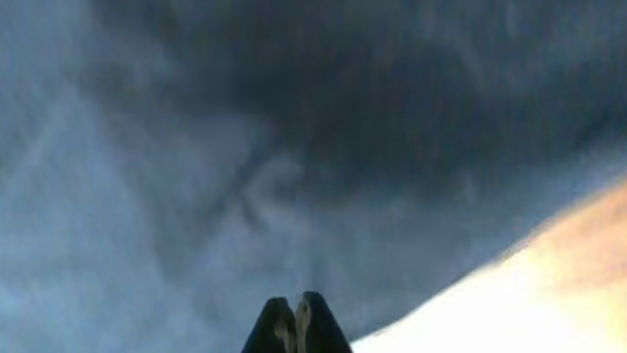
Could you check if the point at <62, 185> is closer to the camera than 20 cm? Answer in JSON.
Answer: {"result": true}
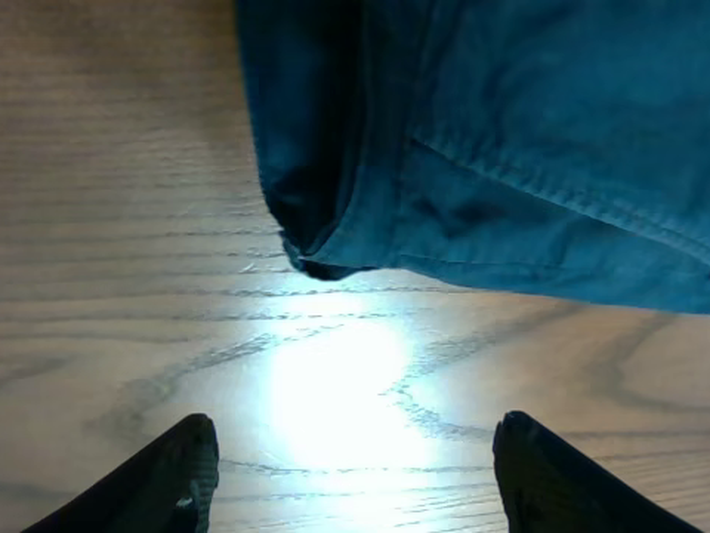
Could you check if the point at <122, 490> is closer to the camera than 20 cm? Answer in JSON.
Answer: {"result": true}
